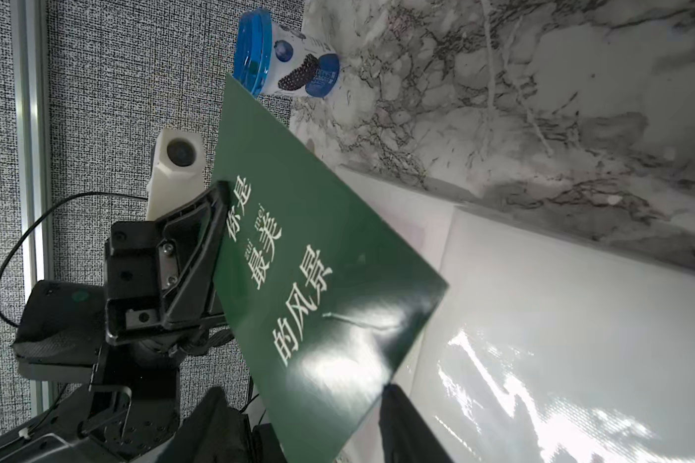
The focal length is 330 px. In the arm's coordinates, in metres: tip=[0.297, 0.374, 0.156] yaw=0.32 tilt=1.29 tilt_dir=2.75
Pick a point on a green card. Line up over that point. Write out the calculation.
Green card: pixel (328, 291)
Going straight down, the gripper lands at: (601, 376)
Error right in the picture ≈ -0.004 m
Error up in the picture ≈ 0.031 m
Picture right, in the arm's axes = (cos(yaw), sin(yaw)) = (cos(0.32), sin(0.32)) = (0.949, 0.315)
Picture up, in the arm's axes = (-sin(yaw), cos(yaw)) = (-0.315, 0.949)
Move = error right · picture right + error up · picture up = -0.004 · (0.949, 0.315) + 0.031 · (-0.315, 0.949) = (-0.014, 0.028) m
Goal = tip + move = (0.297, 0.374) + (-0.014, 0.028) = (0.283, 0.402) m
Distance to move = √((-0.014)² + 0.028²) = 0.031 m
Lined up already (within 0.02 m)? 0.031 ≥ 0.02, so no
